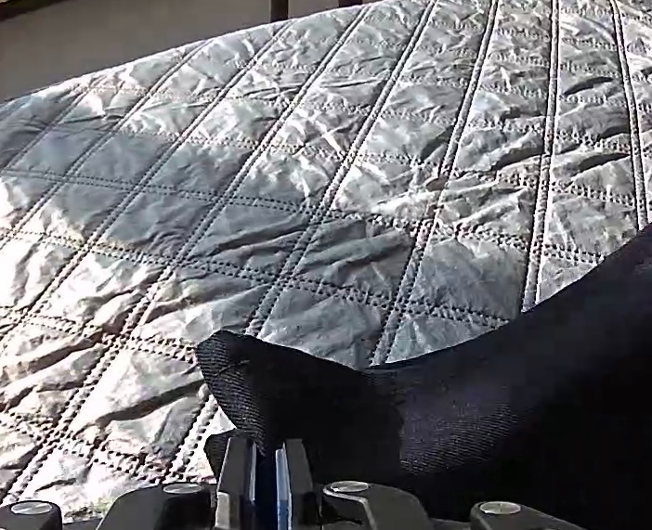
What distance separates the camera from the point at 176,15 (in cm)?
178.5

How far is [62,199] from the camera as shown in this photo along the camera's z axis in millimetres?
351

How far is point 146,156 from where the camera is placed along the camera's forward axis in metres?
0.378

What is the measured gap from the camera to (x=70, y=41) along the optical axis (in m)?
1.722

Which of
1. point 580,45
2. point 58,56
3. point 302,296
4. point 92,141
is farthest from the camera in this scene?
point 58,56

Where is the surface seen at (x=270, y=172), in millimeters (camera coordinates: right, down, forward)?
(-28, -47, 352)

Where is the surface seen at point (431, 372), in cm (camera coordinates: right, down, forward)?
(3.6, 3.6, 23.1)

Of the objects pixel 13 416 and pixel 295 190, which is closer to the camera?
pixel 13 416

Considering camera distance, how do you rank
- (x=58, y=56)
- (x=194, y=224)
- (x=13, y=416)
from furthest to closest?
(x=58, y=56) > (x=194, y=224) > (x=13, y=416)

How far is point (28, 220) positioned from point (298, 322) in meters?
0.169

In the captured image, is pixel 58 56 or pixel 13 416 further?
pixel 58 56

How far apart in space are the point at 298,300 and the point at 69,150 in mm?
201

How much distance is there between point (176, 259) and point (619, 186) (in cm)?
21.9

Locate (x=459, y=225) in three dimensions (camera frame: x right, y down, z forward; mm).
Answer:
(60, -18, 310)

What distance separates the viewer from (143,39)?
1660 mm

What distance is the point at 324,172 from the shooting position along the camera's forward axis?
1.148 feet

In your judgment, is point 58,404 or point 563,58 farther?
point 563,58

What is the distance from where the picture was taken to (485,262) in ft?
0.944

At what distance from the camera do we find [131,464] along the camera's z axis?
0.725 feet

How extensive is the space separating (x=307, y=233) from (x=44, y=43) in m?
1.743

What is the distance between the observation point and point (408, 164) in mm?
349

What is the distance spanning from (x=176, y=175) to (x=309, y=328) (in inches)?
5.38

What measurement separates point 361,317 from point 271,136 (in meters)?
0.153
